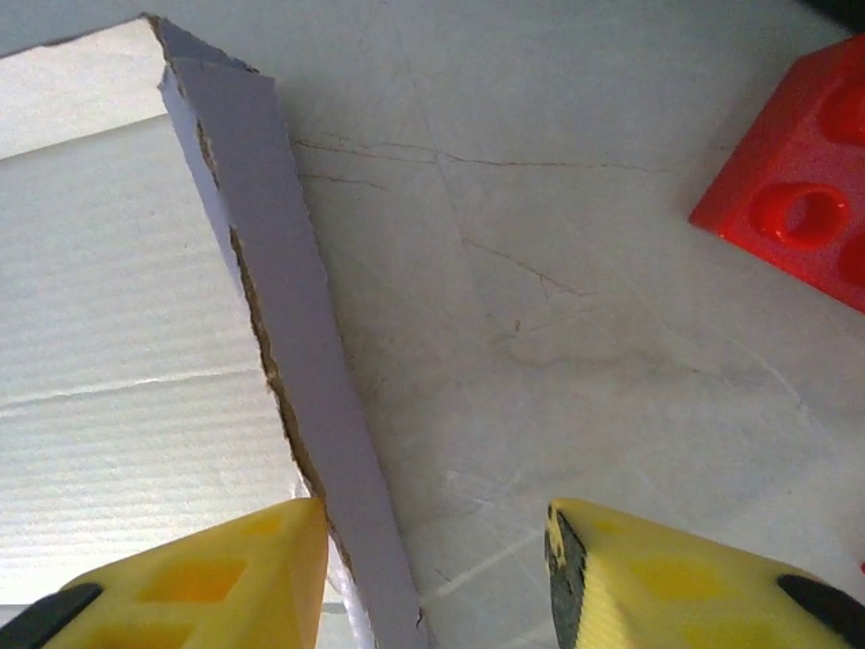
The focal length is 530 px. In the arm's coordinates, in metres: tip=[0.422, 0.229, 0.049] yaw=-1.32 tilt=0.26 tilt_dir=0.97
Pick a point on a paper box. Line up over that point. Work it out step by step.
Paper box: at (179, 398)
Spot straight below the gripper: (457, 441)
Error right in the picture ≈ -0.072 m
Error up in the picture ≈ 0.006 m
Picture right, in the arm's axes = (cos(yaw), sin(yaw)) = (cos(-1.32), sin(-1.32)) = (0.248, -0.969)
Picture up, in the arm's axes = (-sin(yaw), cos(yaw)) = (0.969, 0.248)
Move = error right * picture right + error up * picture up = -0.072 * (0.248, -0.969) + 0.006 * (0.969, 0.248) = (-0.012, 0.071) m
New position = tip + move = (0.422, 0.229) + (-0.012, 0.071) = (0.410, 0.300) m
Length of the move = sqrt((-0.012)^2 + 0.071^2) = 0.072 m
Lined up already (within 0.02 m)? 0.072 >= 0.02, so no
